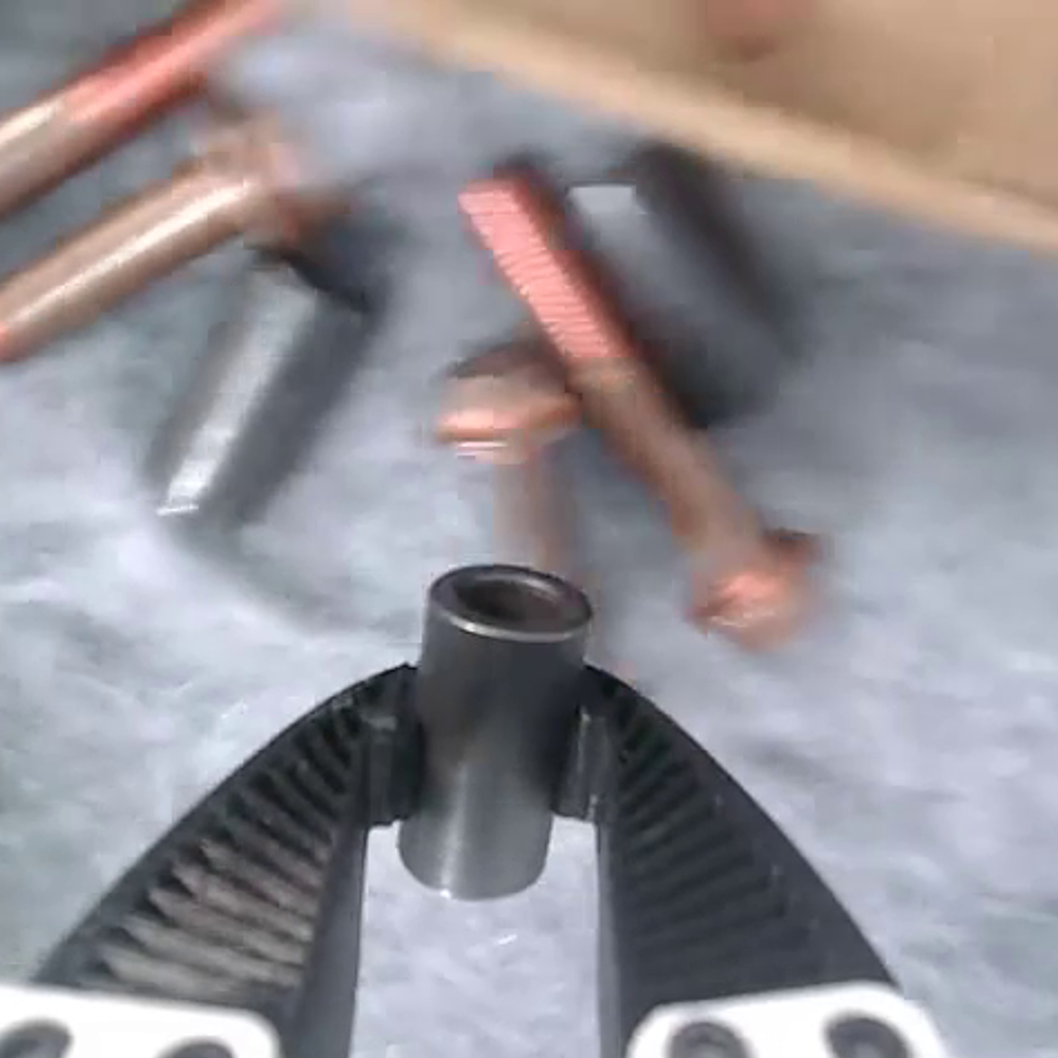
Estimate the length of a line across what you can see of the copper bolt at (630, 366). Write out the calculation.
Physical span ≈ 7.3 cm
Opposite edges: (518, 170), (784, 635)
Span in pixels = √((784 - 518)² + (635 - 170)²) = 536 px
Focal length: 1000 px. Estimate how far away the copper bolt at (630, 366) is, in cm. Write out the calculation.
Distance from the camera = focal length · physical span / span in pixels = 1000 · 7.3 / 536 = 13.6 cm
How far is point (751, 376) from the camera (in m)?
0.130
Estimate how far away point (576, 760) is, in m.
0.119
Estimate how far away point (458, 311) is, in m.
0.138
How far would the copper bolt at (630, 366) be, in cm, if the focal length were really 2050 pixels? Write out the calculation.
Distance from the camera = focal length · physical span / span in pixels = 2050 · 7.3 / 536 = 27.9 cm
